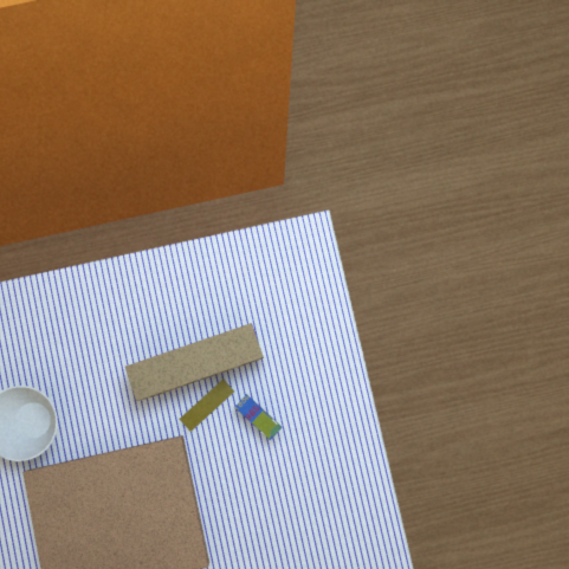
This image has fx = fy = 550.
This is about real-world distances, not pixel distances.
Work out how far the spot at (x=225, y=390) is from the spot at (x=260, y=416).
Around 64 millimetres.
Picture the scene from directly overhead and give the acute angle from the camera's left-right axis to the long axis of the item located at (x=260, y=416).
Around 42°.
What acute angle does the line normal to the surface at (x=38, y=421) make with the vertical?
Around 0°.
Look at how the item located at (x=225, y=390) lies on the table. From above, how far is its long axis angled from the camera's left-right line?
Around 42°.
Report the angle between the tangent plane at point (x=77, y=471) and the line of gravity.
Around 90°.
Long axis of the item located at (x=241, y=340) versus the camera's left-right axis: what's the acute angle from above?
Around 19°.
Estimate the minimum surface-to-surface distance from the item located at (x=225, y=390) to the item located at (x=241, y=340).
Around 9 millimetres.
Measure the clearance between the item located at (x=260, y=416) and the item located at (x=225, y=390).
Around 14 millimetres.
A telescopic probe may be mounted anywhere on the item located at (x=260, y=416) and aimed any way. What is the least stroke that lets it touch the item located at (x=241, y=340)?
Around 39 millimetres.
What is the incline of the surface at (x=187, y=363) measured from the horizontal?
Around 0°.
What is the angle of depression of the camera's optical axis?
Around 81°.
